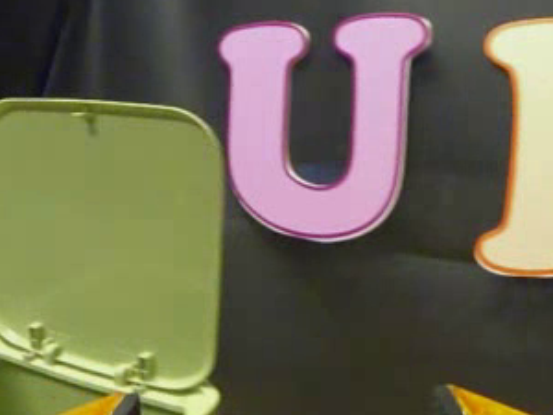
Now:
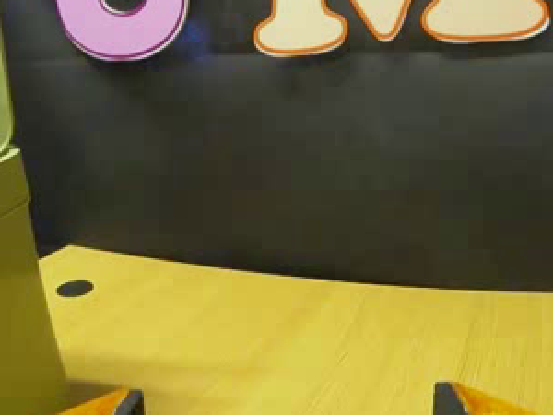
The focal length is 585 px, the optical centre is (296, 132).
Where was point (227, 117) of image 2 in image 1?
[417, 323]
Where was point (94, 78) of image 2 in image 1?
[261, 251]
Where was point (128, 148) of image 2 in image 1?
[286, 337]
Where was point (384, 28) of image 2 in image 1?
out of view
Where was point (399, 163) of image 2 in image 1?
out of view
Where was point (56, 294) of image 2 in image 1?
out of view
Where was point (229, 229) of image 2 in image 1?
out of view
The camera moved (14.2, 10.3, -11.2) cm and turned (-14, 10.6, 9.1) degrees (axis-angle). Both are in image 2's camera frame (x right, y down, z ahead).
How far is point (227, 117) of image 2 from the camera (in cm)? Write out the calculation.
Same point in image 1: (417, 323)
Lens distortion: too large to triangulate
Depth by eye ≈ 80.6 cm
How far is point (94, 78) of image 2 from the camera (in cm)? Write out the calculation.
Same point in image 1: (261, 251)
Lens distortion: too large to triangulate
Depth by eye ≈ 87.1 cm
